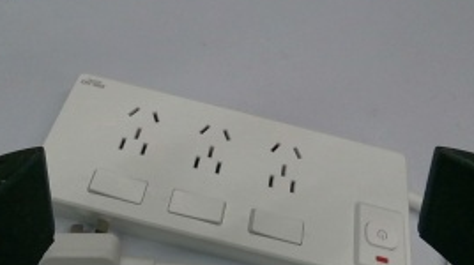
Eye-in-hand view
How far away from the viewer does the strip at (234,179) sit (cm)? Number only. 21.9
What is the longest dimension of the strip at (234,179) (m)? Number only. 0.209
